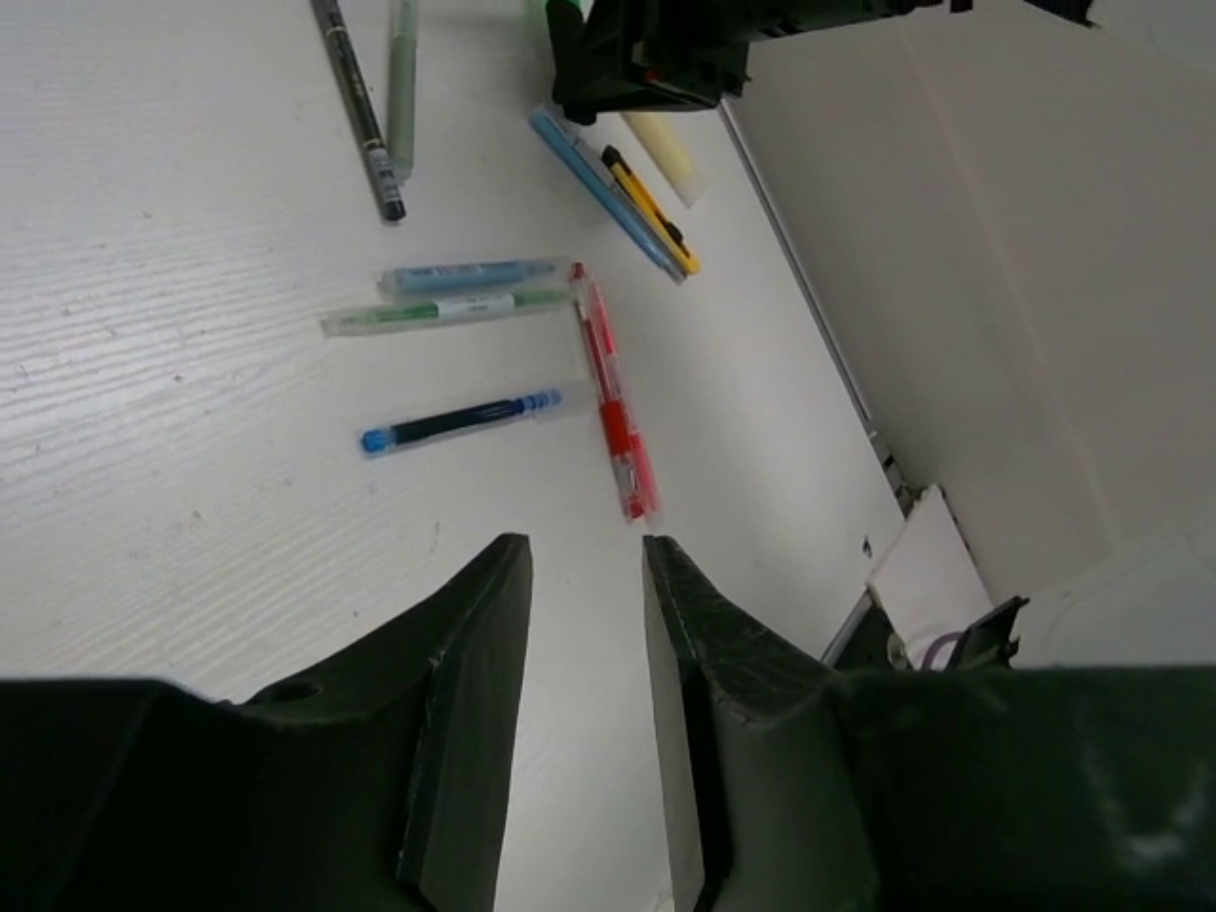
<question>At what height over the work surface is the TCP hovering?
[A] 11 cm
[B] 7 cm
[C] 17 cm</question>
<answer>C</answer>
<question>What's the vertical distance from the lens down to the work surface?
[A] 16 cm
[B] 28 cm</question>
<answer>B</answer>
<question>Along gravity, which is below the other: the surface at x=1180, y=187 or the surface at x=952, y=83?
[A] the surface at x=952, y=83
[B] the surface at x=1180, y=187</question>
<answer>A</answer>
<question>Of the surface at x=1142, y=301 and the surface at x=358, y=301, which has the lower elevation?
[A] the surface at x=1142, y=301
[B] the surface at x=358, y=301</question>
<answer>B</answer>
